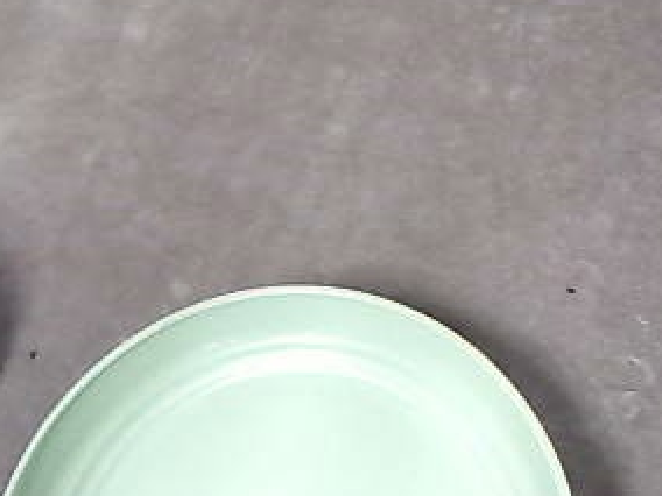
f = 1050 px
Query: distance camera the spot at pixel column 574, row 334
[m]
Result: 0.364 m
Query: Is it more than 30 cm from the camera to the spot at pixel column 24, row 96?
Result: yes
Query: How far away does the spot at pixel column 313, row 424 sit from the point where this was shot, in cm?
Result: 36.3 cm
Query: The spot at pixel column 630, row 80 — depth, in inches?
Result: 16.0 in
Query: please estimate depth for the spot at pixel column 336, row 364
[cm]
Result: 36.9 cm
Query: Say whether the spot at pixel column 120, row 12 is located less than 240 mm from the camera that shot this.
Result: no
